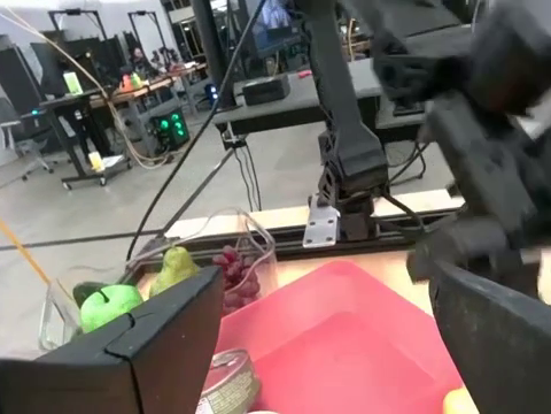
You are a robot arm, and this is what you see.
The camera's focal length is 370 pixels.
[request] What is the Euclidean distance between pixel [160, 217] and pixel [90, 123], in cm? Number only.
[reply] 189.8
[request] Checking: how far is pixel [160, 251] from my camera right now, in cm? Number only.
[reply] 64.6
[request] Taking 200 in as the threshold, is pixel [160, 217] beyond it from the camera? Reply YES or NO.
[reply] NO
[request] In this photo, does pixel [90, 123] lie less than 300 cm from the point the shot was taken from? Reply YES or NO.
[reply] NO
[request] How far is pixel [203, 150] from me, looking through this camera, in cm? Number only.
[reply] 446.4
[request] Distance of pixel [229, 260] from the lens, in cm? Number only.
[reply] 54.1
